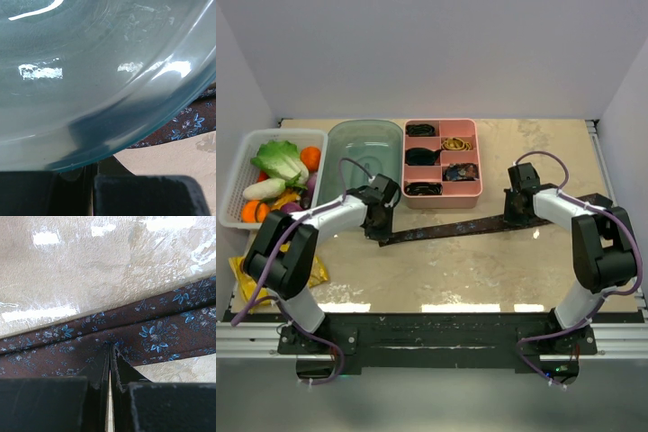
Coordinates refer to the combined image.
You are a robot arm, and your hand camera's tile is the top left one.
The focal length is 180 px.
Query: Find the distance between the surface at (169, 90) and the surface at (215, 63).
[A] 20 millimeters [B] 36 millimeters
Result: [B]
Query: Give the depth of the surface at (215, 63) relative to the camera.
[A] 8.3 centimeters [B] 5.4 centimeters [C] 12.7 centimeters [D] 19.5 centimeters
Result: [C]
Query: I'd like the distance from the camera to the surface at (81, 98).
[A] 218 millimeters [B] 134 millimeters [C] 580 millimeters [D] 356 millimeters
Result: [B]
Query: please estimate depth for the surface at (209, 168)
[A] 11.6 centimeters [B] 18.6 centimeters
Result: [B]
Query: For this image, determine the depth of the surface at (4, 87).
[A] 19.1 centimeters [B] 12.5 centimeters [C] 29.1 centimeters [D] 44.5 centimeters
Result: [B]
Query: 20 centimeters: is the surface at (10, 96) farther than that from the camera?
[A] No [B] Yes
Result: [A]
